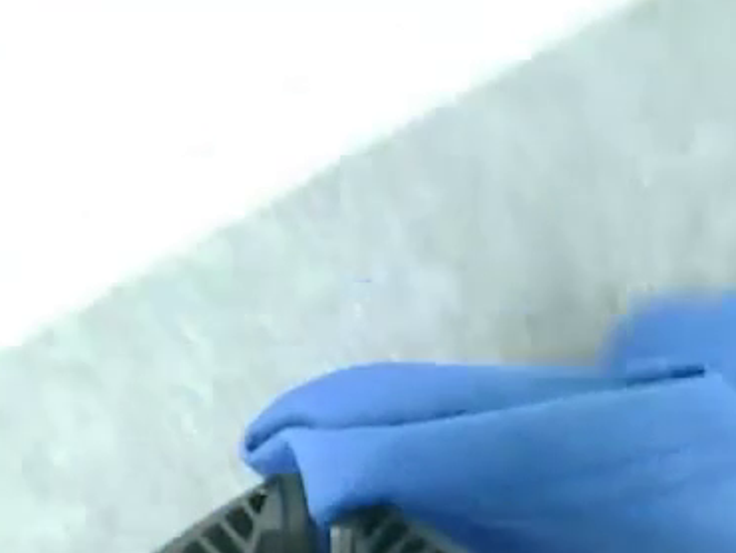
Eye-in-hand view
The surface at [154, 253] is how far from the camera?
The distance from the camera to the surface at [154, 253] is 493 mm.

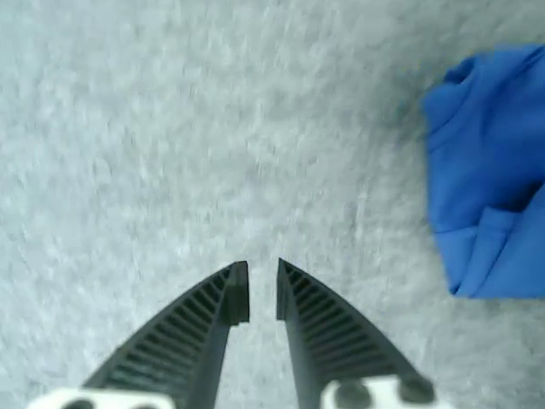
The surface at [250, 272] is how far from the camera?
The distance from the camera to the surface at [250, 272] is 259 mm.

